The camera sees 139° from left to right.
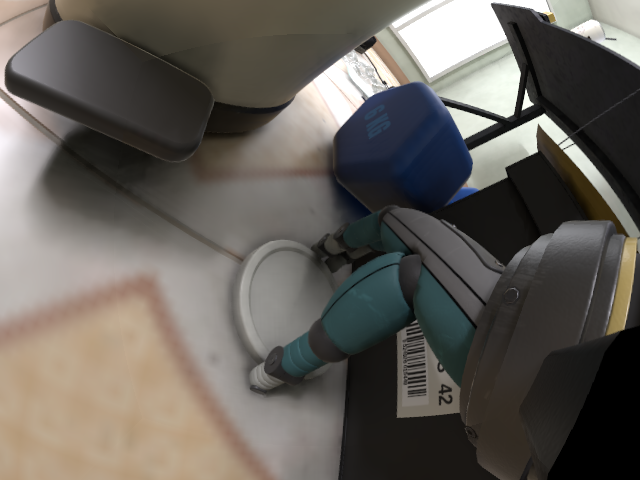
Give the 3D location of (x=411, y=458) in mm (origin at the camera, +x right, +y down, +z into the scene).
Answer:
(50, 120, 103)

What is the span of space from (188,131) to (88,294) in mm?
75

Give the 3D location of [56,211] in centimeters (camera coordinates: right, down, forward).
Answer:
(-10.9, -1.2, 6.9)

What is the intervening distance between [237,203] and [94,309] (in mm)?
100

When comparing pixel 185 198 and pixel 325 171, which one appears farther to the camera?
pixel 325 171

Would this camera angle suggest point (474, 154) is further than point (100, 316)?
Yes

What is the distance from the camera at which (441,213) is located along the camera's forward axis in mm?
183

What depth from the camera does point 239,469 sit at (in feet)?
0.281

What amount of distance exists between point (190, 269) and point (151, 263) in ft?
0.065

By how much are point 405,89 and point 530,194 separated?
6.39 inches

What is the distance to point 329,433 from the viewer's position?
0.134 metres

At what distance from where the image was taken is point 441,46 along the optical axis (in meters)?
1.814

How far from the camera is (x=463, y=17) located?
152.4cm

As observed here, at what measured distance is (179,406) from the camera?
8.3cm

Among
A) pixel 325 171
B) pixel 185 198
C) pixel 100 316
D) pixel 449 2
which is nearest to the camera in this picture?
pixel 100 316

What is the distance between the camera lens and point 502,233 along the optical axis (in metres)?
0.139

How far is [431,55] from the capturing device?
1.911 meters

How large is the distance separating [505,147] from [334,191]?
172.1cm

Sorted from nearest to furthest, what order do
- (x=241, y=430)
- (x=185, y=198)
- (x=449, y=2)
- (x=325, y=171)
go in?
(x=241, y=430) < (x=185, y=198) < (x=325, y=171) < (x=449, y=2)

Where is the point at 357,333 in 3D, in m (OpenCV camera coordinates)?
(0.012, 0.030, 0.080)

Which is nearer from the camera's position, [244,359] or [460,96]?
[244,359]

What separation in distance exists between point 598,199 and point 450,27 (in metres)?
2.690

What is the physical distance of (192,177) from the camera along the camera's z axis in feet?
0.433
